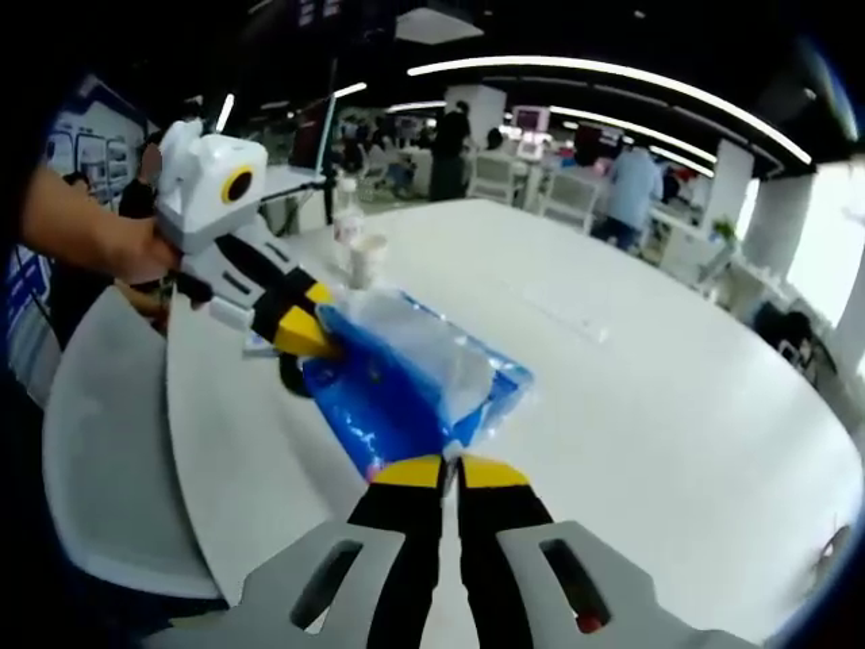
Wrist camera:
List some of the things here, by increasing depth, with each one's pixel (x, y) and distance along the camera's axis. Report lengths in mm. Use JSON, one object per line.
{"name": "white paper cup", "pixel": [368, 253], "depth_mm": 429}
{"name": "clear plastic bottle", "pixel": [349, 217], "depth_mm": 466}
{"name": "computer monitor", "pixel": [311, 137], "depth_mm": 629}
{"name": "white chair", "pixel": [569, 199], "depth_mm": 2213}
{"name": "computer monitor", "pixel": [526, 118], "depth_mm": 2713}
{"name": "white chair", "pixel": [492, 176], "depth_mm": 2730}

